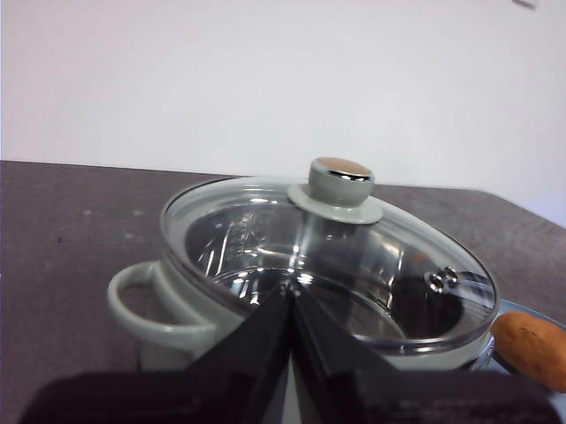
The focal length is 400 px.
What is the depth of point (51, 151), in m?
0.681
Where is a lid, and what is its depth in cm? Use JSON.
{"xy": [408, 291], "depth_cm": 32.1}
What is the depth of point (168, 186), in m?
0.687
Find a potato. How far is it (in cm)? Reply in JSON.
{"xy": [529, 342], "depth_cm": 39.8}
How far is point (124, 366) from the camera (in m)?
0.323
